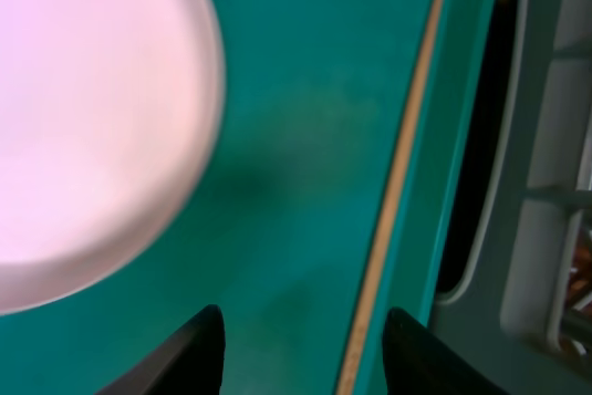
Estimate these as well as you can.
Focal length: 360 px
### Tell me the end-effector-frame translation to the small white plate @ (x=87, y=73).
left 91 mm, up 55 mm and forward 86 mm

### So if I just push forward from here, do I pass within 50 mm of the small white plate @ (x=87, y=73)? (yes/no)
no

